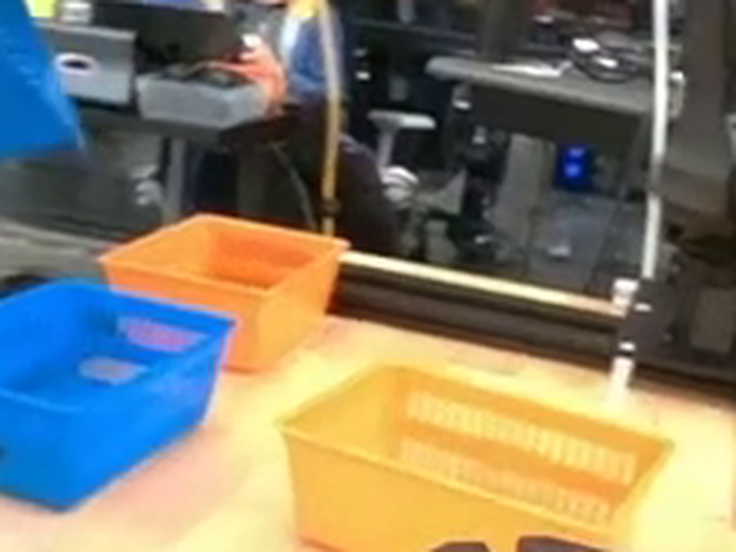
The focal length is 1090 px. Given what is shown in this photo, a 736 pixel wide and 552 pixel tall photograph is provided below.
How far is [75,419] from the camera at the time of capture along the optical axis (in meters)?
0.483

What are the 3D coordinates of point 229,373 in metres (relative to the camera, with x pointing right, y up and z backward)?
(-0.091, -0.065, -0.709)

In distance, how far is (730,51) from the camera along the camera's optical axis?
0.673m

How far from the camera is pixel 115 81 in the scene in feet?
6.960

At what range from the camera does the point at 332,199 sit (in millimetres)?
2611

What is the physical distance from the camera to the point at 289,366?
28.87 inches

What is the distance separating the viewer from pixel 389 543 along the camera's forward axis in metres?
0.478

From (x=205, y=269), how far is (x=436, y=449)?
282 millimetres

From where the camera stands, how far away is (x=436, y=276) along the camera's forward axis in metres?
0.876

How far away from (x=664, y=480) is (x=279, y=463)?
222 millimetres

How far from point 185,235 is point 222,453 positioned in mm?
227

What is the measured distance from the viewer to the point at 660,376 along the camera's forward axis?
0.772 meters

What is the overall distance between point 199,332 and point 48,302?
0.087m

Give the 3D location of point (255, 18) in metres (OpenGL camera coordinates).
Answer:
(-0.252, 0.575, -2.548)

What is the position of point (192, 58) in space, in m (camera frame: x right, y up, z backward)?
(-0.348, 0.425, -2.232)

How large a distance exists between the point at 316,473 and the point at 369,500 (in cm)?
2.8

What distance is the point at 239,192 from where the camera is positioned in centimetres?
241.7

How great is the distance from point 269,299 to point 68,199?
3.074 meters
